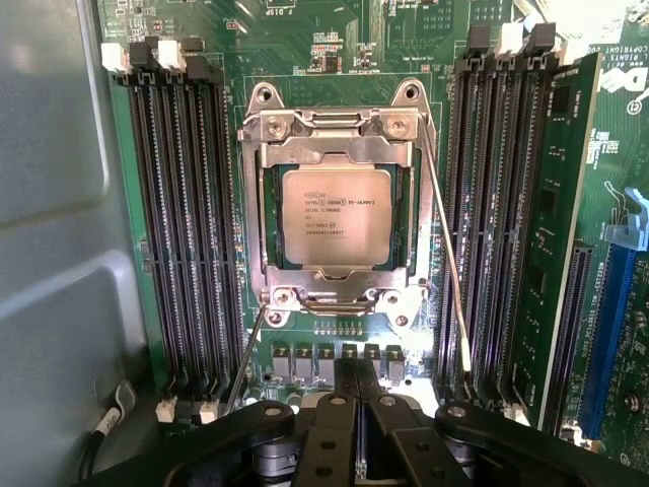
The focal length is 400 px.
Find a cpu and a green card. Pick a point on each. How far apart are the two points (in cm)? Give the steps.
Cpu: at (337, 217), depth ~ 15.8 cm
Green card: at (553, 233), depth ~ 13.9 cm
Difference across the image ~ 7.6 cm
Depth difference = 15.8 - 13.9 = 1.9 cm
Straight-line distance = sqrt(difference across the image**2 + depth difference**2) = sqrt(7.6**2 + 1.9**2) = 7.8 cm
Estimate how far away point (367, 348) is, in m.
0.18
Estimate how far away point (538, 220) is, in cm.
15.0
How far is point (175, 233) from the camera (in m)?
0.17
